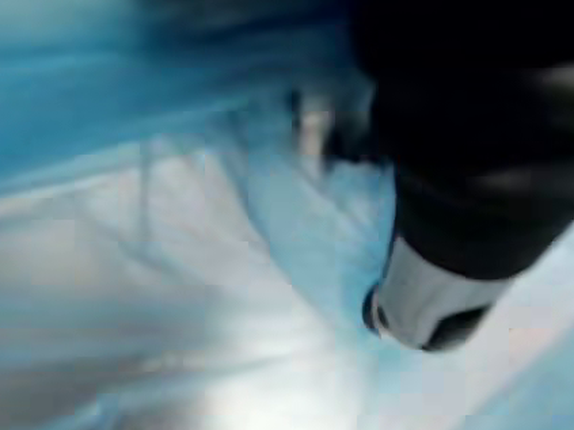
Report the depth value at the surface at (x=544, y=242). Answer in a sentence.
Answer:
Measured from the camera, the surface at (x=544, y=242) is 6.3 cm away.
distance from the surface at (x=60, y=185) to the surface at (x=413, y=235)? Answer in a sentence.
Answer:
The surface at (x=60, y=185) and the surface at (x=413, y=235) sit about 15.5 cm from each other.
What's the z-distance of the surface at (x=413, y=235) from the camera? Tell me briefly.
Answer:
The depth of the surface at (x=413, y=235) is 6.9 cm.
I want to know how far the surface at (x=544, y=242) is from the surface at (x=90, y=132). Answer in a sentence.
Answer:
The surface at (x=544, y=242) and the surface at (x=90, y=132) are 16.7 cm apart.
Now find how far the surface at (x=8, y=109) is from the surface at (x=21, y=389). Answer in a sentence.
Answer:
The direct distance between the surface at (x=21, y=389) and the surface at (x=8, y=109) works out to 10.9 cm.
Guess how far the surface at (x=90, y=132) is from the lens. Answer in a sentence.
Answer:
In this image, the depth of the surface at (x=90, y=132) is roughly 17.2 cm.
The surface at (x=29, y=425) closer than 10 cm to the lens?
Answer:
no
